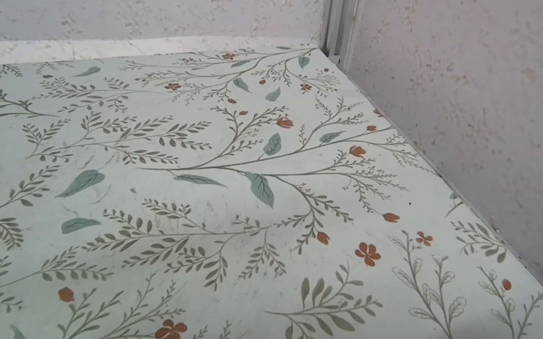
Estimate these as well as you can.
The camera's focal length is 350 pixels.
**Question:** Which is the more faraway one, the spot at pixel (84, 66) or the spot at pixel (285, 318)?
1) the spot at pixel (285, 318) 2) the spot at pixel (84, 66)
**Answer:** 2) the spot at pixel (84, 66)

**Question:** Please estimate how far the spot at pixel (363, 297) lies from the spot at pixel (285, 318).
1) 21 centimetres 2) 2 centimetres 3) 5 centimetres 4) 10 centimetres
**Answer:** 3) 5 centimetres

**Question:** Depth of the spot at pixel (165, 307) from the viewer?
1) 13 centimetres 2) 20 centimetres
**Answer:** 2) 20 centimetres

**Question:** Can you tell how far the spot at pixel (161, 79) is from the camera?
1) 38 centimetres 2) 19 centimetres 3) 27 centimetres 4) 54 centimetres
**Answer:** 1) 38 centimetres

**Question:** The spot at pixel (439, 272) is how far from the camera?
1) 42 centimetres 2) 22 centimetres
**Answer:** 2) 22 centimetres

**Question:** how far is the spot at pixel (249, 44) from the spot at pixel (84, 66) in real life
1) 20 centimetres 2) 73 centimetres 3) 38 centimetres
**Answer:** 1) 20 centimetres

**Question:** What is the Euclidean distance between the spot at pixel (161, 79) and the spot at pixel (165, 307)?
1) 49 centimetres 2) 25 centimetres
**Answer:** 2) 25 centimetres

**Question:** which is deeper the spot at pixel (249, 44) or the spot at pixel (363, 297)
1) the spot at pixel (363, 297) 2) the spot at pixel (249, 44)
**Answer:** 2) the spot at pixel (249, 44)

